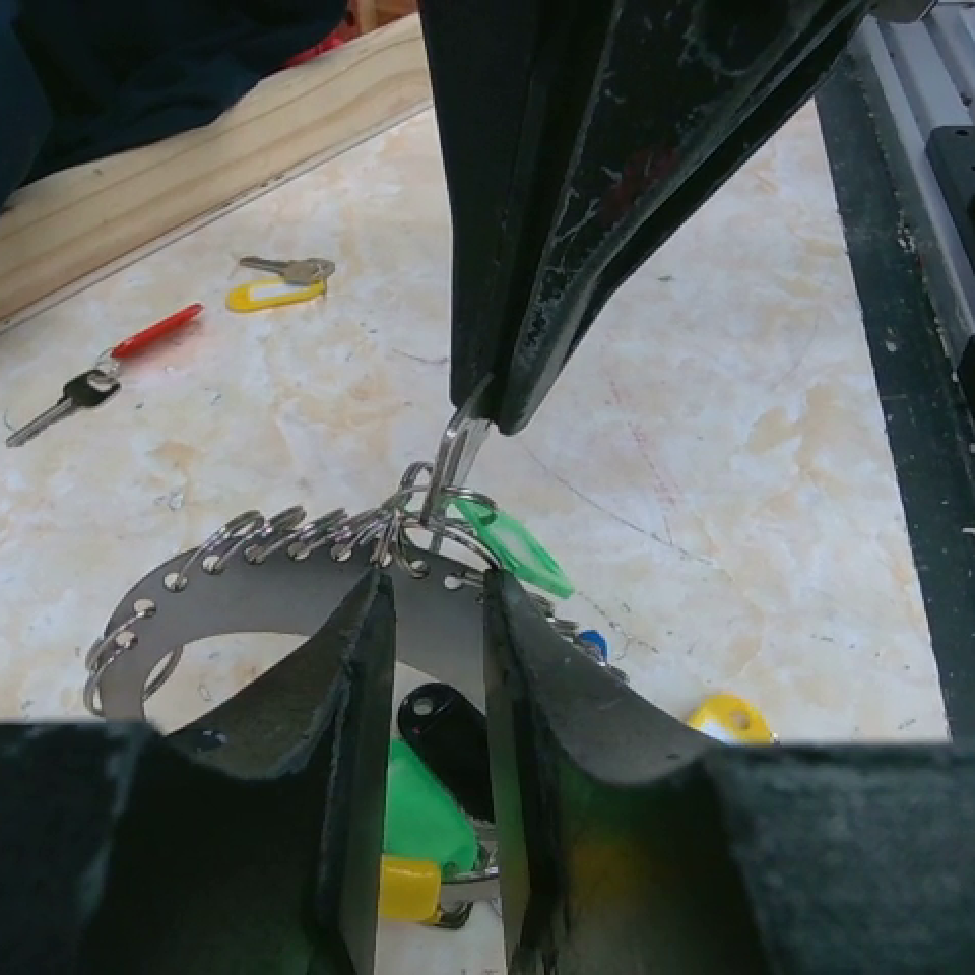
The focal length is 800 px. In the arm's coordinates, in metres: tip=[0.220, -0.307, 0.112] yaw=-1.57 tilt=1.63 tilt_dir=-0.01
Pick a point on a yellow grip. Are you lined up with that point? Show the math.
Yellow grip: at (409, 882)
Spot straight below the gripper: (462, 690)
Gap right in the picture: about -0.018 m
Gap up in the picture: about -0.026 m
Picture right, in the arm's axes = (cos(yaw), sin(yaw)) = (cos(-1.57), sin(-1.57)) = (0.001, -1.000)
Picture up, in the arm's axes = (-sin(yaw), cos(yaw)) = (1.000, 0.001)
Move = gap right * picture right + gap up * picture up = -0.018 * (0.001, -1.000) + (-0.026) * (1.000, 0.001) = (-0.026, 0.018) m
Target = tip + move = (0.220, -0.307) + (-0.026, 0.018) = (0.194, -0.289) m
Length of the move = sqrt((-0.026)^2 + 0.018^2) = 0.032 m
Lined up (within 0.02 m)? 0.032 >= 0.02, so no
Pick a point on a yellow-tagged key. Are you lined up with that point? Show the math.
Yellow-tagged key: at (269, 293)
Spot straight below the gripper: (462, 690)
Gap right in the picture: about -0.098 m
Gap up in the picture: about 0.253 m
Picture right, in the arm's axes = (cos(yaw), sin(yaw)) = (cos(-1.57), sin(-1.57)) = (0.001, -1.000)
Picture up, in the arm's axes = (-sin(yaw), cos(yaw)) = (1.000, 0.001)
Move = gap right * picture right + gap up * picture up = -0.098 * (0.001, -1.000) + 0.253 * (1.000, 0.001) = (0.253, 0.098) m
Target = tip + move = (0.220, -0.307) + (0.253, 0.098) = (0.473, -0.209) m
Length of the move = sqrt(0.253^2 + 0.098^2) = 0.271 m
Lined up (within 0.02 m)? 0.271 >= 0.02, so no
